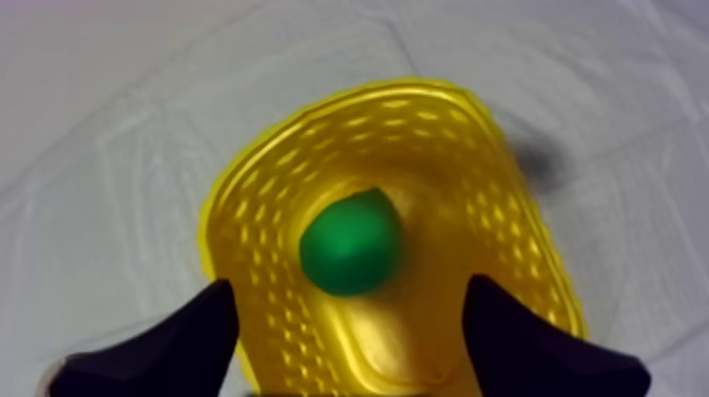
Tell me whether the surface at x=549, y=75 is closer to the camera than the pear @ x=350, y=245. no
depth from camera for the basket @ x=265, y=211 ~277 millimeters
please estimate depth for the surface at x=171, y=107 ~365 millimeters
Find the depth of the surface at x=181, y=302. ~333 millimeters
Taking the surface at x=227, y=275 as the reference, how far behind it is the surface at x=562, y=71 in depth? ~85 millimeters
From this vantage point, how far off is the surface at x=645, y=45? ~302 millimeters
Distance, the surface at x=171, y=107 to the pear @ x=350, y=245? ~243 millimeters
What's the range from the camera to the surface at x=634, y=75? ~301 millimeters
